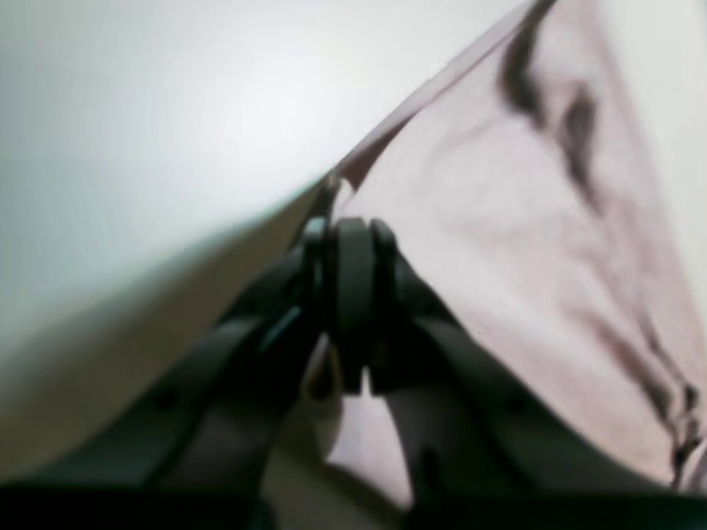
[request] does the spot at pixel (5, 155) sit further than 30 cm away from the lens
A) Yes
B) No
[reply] B
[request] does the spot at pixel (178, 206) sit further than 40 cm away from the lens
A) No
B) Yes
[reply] A
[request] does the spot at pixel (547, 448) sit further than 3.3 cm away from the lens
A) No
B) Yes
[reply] B
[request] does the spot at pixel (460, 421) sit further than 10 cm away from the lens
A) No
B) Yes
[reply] A
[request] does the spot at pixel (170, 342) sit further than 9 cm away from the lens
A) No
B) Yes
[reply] B
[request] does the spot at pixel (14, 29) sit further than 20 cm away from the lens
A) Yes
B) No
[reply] B
